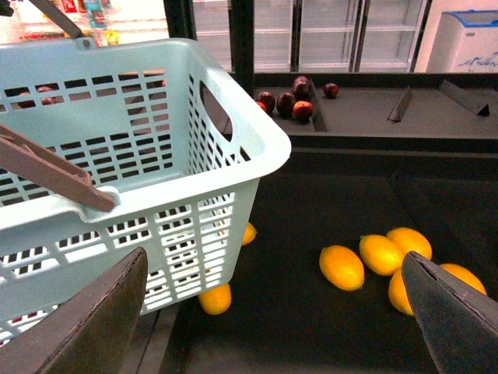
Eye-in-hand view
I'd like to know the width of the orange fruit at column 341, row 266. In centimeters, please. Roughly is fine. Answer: 9
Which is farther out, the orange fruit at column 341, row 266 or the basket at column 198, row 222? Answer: orange fruit
